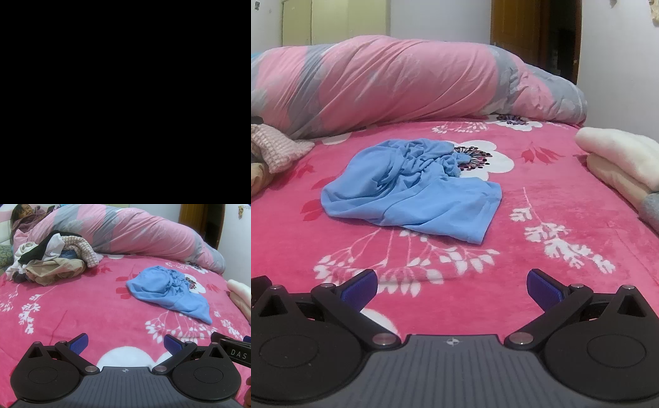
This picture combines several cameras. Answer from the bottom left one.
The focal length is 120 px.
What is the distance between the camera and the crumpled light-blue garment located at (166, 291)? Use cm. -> around 35 centimeters
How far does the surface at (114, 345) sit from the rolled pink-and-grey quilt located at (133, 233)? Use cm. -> around 58 centimeters
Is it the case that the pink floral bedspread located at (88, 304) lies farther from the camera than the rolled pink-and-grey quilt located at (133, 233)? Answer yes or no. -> no
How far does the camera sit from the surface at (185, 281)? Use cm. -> around 44 centimeters
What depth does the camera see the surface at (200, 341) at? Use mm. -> around 228 millimeters
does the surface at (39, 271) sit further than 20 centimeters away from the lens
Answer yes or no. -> yes
